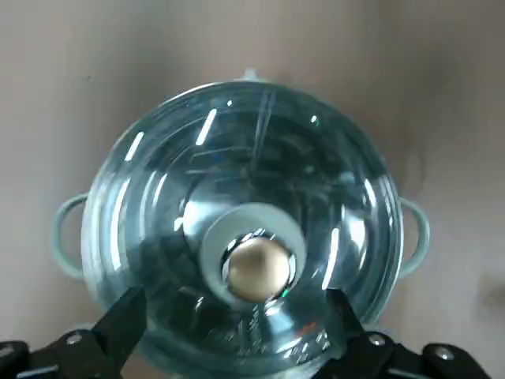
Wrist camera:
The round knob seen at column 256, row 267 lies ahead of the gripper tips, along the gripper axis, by 2.4 cm.
